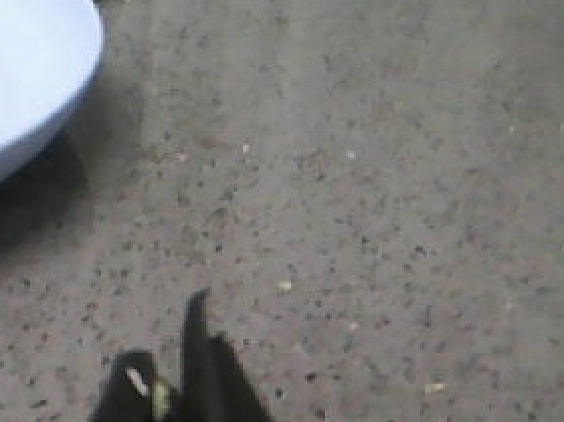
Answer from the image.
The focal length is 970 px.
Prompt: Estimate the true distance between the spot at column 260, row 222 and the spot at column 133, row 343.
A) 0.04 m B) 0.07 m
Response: B

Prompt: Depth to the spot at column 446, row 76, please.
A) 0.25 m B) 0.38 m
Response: B

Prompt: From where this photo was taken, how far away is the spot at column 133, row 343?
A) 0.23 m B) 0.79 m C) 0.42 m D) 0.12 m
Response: A

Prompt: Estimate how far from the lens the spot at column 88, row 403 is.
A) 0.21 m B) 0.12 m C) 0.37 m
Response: A

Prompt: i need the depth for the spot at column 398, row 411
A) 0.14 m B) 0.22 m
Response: B

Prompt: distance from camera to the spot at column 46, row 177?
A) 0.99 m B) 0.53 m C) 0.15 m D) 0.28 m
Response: D

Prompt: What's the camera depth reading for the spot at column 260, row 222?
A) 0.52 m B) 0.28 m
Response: B

